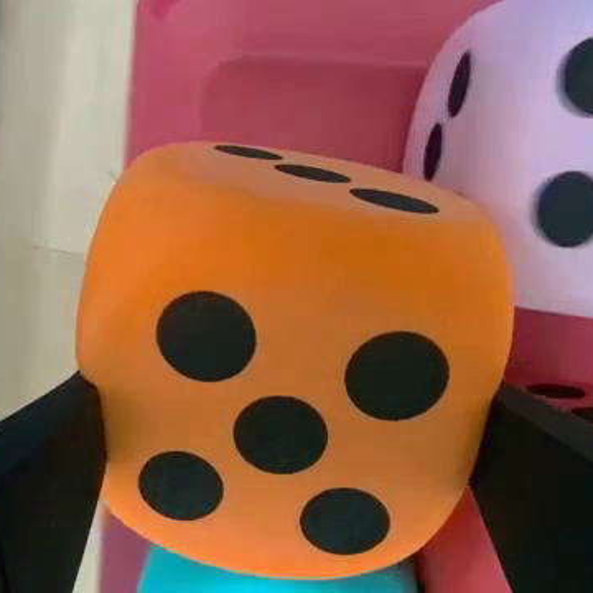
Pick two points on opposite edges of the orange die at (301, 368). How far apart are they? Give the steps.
Real span ≈ 7.0 cm
Edges: (78, 328), (490, 402)
Span in pixels = sqrt((490 - 78)^2 + (402 - 328)^2) = 419 px
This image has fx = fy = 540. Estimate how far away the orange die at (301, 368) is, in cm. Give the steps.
Distance = focal length * real span / span in pixels = 540 * 7.0 / 419 = 9.0 cm
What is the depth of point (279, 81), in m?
0.163
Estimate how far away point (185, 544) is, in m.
0.100
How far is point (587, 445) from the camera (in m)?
0.072
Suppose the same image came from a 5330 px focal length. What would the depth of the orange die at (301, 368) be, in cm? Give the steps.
Distance = focal length * real span / span in pixels = 5330 * 7.0 / 419 = 89.0 cm
